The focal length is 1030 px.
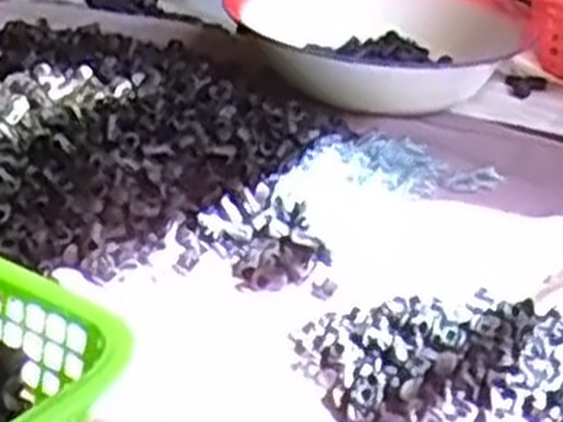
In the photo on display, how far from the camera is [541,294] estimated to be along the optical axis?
596mm

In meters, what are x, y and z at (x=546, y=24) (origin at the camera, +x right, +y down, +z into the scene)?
(0.242, -0.171, 0.928)

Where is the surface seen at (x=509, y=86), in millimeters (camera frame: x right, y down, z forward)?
(206, -112, 920)

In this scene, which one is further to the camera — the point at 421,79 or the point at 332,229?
the point at 421,79

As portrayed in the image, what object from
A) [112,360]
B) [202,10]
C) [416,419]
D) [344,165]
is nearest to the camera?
[112,360]

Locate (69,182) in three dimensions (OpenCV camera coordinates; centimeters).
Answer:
(-13.7, -1.8, 67.7)

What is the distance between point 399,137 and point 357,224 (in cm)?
15.0

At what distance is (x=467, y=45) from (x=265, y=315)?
482 mm

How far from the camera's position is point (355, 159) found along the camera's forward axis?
2.397ft

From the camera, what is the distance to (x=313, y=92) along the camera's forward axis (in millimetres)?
835

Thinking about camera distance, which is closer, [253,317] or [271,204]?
[253,317]

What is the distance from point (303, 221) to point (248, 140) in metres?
0.11

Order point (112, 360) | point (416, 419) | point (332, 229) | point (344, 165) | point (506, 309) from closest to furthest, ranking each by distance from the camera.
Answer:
point (112, 360) → point (416, 419) → point (506, 309) → point (332, 229) → point (344, 165)

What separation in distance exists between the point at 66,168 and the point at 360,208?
195mm

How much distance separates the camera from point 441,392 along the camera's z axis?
1.656 feet

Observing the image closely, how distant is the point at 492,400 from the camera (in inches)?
19.68

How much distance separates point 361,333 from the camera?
0.55 metres

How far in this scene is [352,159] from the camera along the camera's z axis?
0.73 meters

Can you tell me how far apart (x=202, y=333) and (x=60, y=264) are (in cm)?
11.1

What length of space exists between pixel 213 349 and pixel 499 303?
6.29 inches

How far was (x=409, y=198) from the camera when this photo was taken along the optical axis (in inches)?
27.99

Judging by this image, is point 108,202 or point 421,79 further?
point 421,79

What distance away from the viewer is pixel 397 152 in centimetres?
76.1
